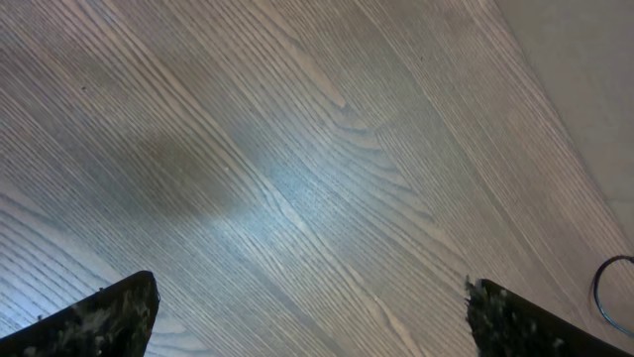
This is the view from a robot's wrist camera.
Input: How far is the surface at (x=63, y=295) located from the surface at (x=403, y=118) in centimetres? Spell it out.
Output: thirty-nine centimetres
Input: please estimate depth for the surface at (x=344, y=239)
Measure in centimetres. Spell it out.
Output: thirty-seven centimetres
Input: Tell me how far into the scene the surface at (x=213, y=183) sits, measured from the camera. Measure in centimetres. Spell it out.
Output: thirty-two centimetres
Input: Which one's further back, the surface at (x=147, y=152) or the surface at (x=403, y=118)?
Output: the surface at (x=403, y=118)
